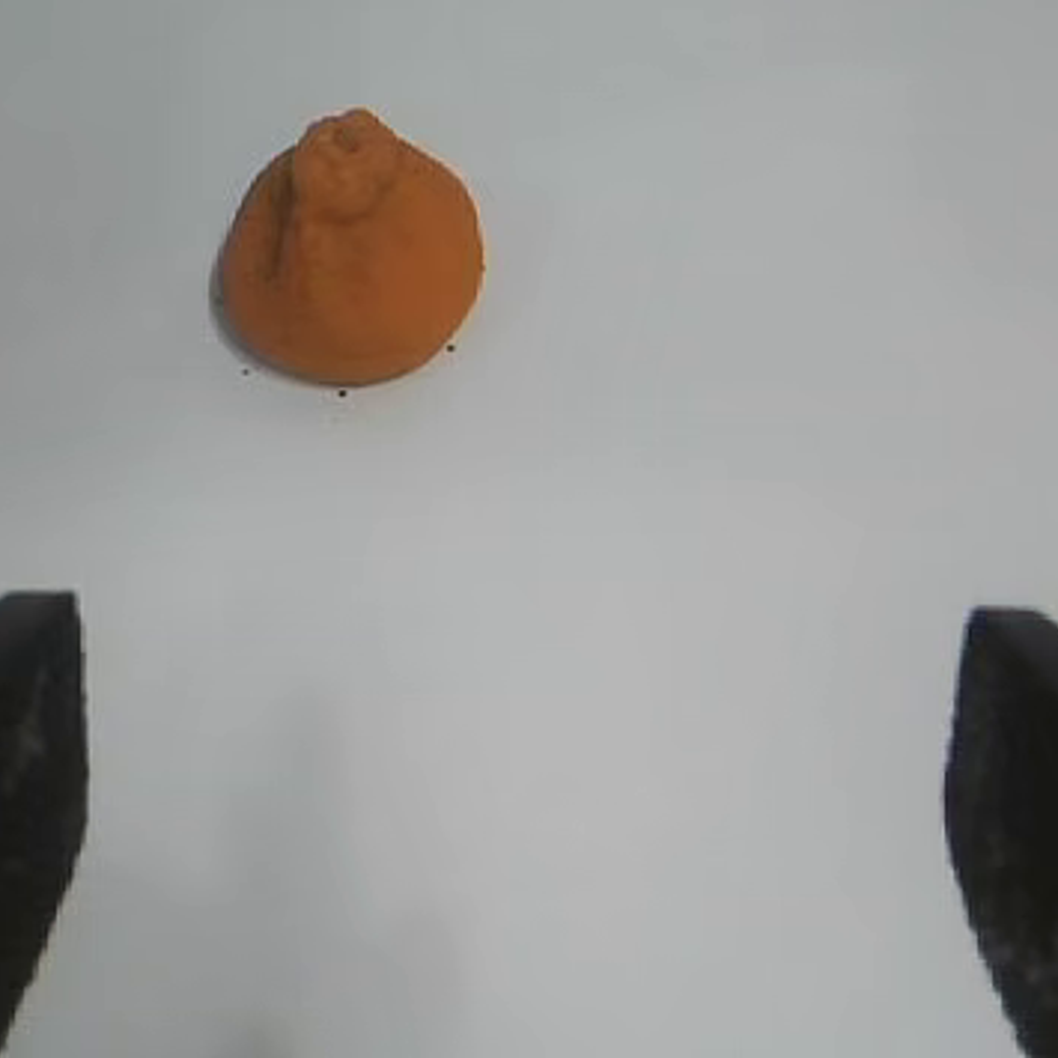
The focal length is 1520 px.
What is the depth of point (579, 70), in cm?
58.4
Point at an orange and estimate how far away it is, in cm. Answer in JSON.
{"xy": [347, 254], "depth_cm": 45.5}
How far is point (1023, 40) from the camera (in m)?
0.59
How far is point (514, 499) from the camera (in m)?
0.44
